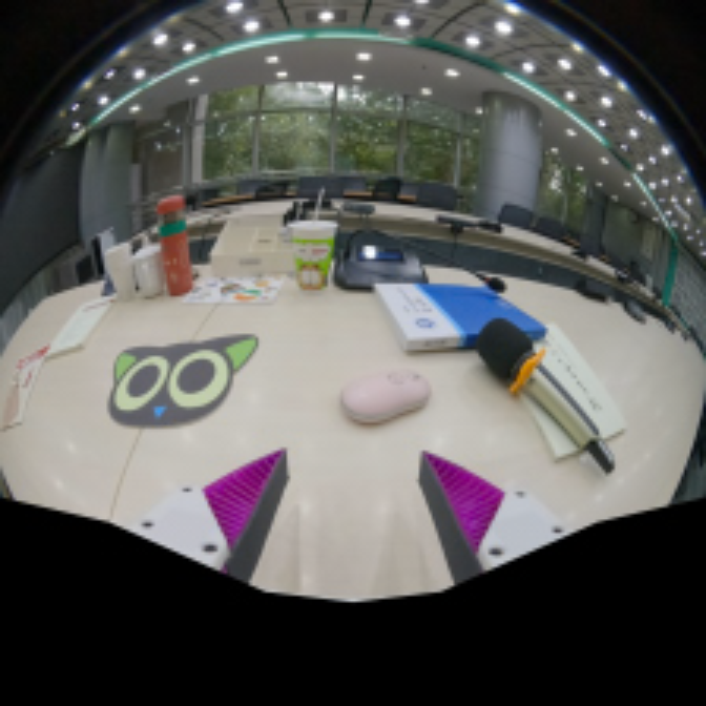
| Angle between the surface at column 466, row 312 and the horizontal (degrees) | 4 |
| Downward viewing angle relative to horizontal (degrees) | 37 |
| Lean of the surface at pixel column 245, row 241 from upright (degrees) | 61 |
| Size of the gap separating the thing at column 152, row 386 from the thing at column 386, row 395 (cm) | 14 |
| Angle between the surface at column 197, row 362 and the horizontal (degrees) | 0 |
